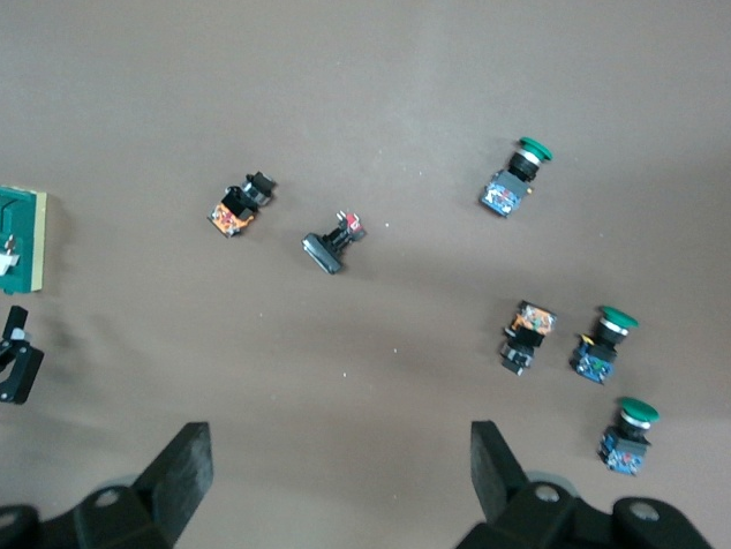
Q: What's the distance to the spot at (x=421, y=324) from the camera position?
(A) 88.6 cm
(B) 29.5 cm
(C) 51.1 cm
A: (C)
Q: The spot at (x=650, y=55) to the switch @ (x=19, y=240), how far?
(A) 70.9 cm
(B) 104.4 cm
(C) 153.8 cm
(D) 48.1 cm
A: (A)
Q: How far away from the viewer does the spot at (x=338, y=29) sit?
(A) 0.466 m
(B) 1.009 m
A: (A)
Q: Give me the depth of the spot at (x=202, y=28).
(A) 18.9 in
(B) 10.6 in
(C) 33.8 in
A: (A)
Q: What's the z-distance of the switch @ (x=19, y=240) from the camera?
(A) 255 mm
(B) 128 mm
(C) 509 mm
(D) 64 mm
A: (C)
